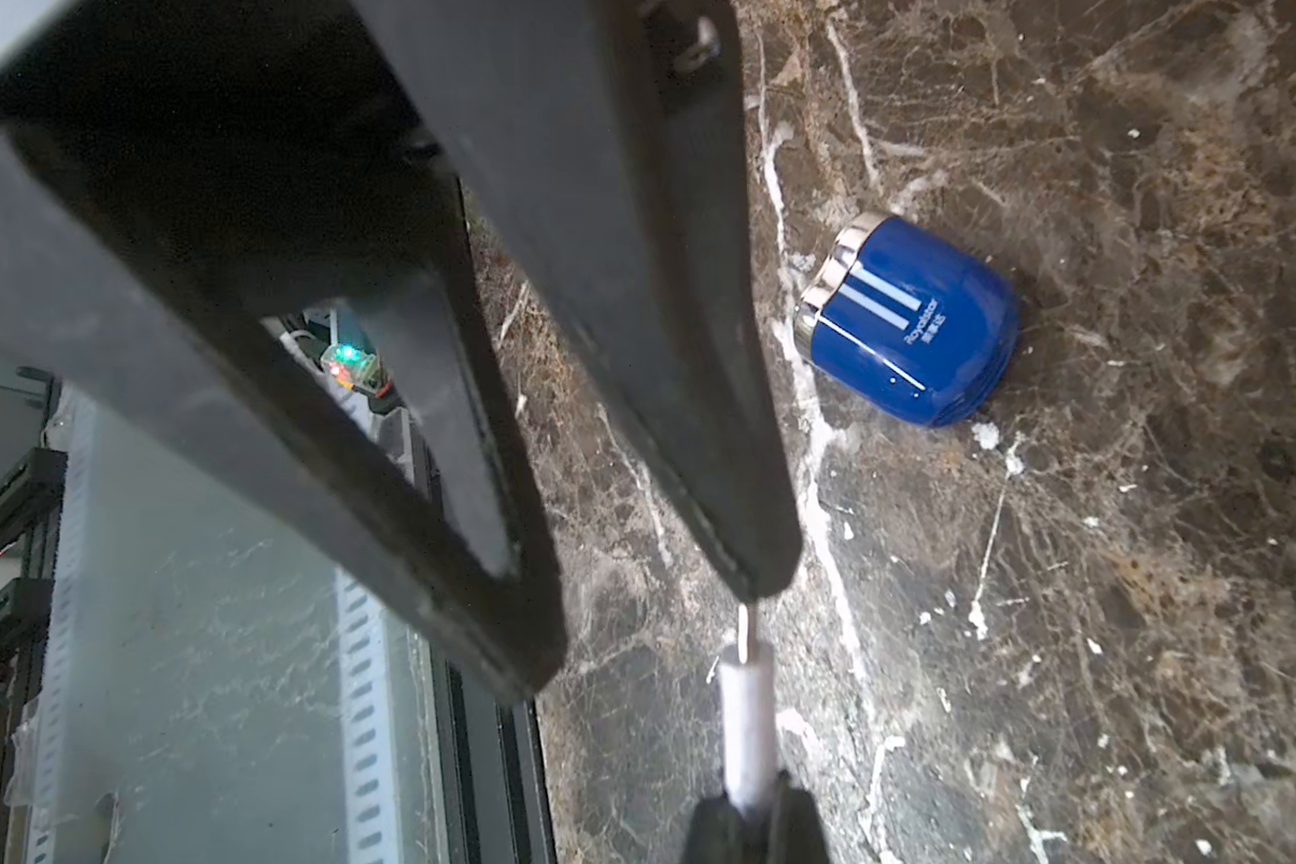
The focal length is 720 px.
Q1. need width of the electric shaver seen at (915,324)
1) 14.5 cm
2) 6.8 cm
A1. 2)

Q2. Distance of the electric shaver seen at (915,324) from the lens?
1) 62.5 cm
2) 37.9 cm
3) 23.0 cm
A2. 3)

